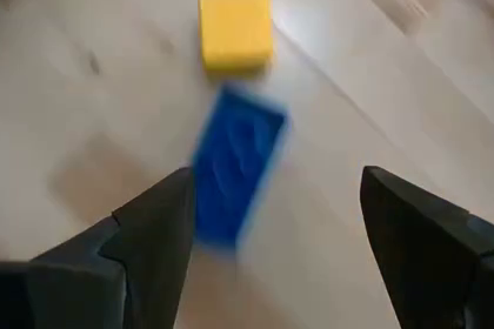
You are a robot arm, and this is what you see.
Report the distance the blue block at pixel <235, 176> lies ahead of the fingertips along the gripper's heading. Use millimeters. 48 mm or so.
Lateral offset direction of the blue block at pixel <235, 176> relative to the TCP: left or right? Hmm, left.
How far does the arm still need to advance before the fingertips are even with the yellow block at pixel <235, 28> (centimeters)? 6.6 cm.
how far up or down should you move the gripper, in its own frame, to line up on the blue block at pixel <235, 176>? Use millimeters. The TCP, moving up or down in the gripper frame to center on the blue block at pixel <235, 176>, needs to go 24 mm down.
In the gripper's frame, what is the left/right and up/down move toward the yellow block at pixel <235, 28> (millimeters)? Move the gripper 12 mm left and 36 mm up.
